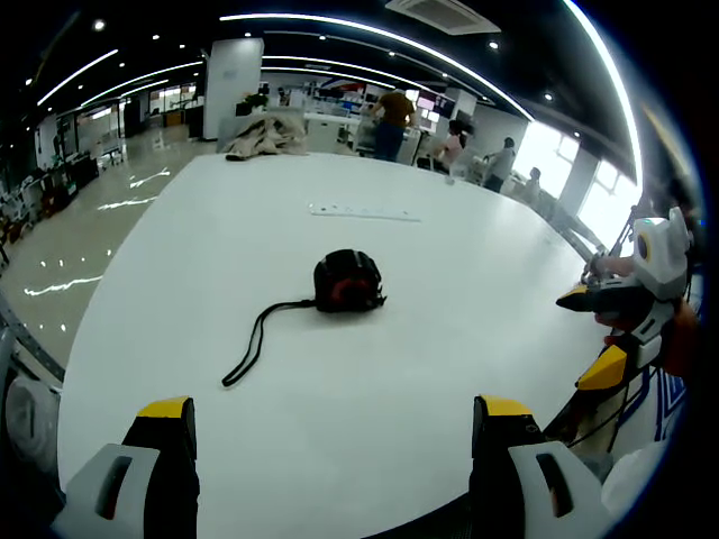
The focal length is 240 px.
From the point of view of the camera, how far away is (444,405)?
0.257m

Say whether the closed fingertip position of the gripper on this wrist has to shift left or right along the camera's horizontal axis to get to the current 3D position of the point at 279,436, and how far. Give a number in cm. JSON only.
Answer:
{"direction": "left", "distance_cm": 7.2}

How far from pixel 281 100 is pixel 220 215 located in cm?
597.9

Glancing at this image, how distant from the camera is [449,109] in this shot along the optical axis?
2867 millimetres

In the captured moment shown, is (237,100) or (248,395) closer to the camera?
(248,395)

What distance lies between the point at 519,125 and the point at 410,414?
251.77 inches

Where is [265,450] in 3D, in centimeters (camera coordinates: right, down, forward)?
(-8.0, 16.8, 18.9)

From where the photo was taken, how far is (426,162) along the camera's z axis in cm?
287.0

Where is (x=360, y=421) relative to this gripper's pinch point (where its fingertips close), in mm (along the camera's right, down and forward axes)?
(13, 92, 116)

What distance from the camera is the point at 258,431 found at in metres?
0.202

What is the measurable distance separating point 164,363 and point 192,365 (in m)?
0.042

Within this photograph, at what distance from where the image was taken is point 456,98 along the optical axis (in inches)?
159.07

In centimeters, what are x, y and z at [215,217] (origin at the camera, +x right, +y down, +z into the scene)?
(-28.9, -14.9, 46.0)

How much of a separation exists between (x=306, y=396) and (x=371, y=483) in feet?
0.402

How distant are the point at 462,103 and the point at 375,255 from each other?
6437mm

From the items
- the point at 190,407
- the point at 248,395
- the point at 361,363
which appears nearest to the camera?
the point at 190,407

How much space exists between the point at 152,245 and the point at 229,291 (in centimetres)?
23.7

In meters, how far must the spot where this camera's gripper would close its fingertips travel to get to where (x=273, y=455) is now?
0.154

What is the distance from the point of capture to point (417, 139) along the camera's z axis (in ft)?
10.523

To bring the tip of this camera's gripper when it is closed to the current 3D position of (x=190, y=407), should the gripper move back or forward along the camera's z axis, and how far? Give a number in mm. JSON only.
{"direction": "back", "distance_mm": 30}

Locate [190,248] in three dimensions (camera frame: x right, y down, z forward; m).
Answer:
(-0.288, -0.067, 0.374)

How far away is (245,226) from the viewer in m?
0.452

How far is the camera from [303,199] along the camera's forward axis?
1.898ft

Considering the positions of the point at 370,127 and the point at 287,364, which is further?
the point at 370,127

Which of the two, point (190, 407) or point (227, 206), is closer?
point (190, 407)

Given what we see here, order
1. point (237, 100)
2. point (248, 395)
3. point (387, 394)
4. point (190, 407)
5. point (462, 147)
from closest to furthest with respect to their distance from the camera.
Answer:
point (190, 407), point (248, 395), point (387, 394), point (462, 147), point (237, 100)

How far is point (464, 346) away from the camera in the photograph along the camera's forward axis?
332 millimetres
